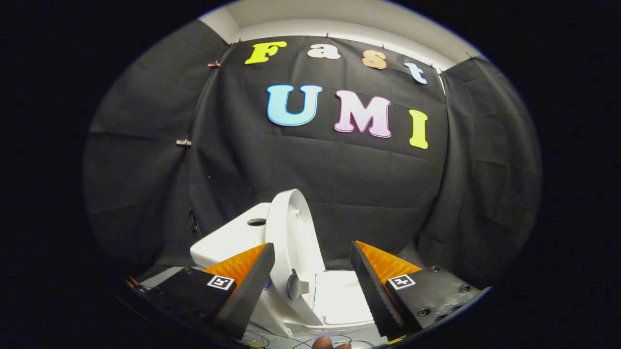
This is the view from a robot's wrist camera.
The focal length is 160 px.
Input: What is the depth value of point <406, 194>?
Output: 35.3 inches, roughly.
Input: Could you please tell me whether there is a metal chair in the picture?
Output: No, there is no metal chair in view.
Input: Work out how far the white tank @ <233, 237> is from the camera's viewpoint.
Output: Approximately 9.5 inches.
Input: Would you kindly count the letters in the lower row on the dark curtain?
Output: There are three letters in the lower row.
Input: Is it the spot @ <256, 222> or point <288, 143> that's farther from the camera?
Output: Point <288, 143> is further away.
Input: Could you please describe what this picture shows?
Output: A wide, round camera view shows two black and orange gripper jaws in front of a white toilet-like object with its lid raised, with colourful letters spelling "Fast UMI" on a black curtain behind it.
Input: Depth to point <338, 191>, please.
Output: About 34.0 inches from the camera.
